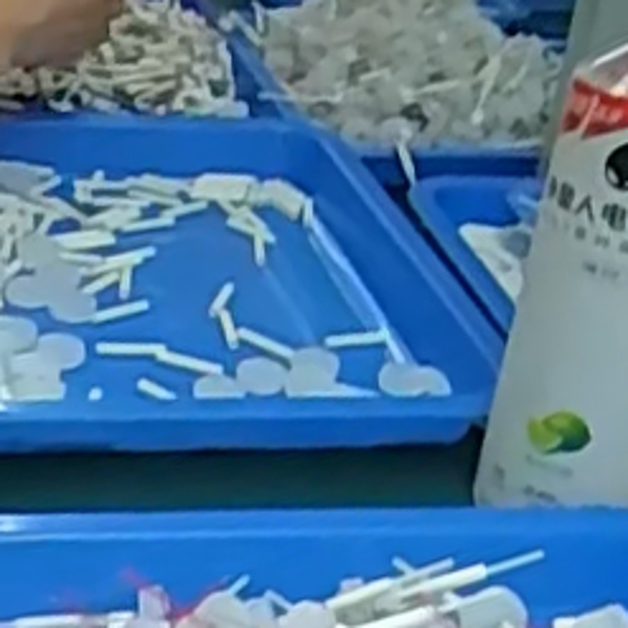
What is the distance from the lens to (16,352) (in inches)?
24.76

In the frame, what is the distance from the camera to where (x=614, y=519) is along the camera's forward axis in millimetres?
534

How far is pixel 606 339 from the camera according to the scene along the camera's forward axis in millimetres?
530

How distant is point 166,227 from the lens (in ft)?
2.605

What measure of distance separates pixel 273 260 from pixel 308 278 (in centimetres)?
2.2

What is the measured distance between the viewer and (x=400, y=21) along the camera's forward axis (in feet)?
3.152

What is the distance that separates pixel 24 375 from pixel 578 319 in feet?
0.762

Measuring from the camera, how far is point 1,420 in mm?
548

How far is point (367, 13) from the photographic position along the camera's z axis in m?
0.987

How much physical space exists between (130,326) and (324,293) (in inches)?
4.58

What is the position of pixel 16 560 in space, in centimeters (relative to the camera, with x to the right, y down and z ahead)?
(-9.6, 7.9, 47.1)

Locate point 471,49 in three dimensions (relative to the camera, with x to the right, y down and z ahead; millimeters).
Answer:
(95, -160, 936)

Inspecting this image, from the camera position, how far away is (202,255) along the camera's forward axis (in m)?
0.765

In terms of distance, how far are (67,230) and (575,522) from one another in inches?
13.50

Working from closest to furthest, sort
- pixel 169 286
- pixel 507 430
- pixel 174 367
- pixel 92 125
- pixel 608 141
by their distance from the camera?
pixel 608 141, pixel 507 430, pixel 174 367, pixel 169 286, pixel 92 125

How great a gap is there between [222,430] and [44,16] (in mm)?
279

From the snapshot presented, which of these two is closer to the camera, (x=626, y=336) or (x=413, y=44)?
(x=626, y=336)

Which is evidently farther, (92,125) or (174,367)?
(92,125)

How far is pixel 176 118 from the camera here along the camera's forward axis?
0.899m

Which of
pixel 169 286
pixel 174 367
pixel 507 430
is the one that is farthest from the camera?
pixel 169 286

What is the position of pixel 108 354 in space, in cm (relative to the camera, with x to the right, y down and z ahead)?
(-9.1, 1.8, 65.3)

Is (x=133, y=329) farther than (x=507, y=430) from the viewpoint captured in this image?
Yes

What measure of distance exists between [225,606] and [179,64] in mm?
644
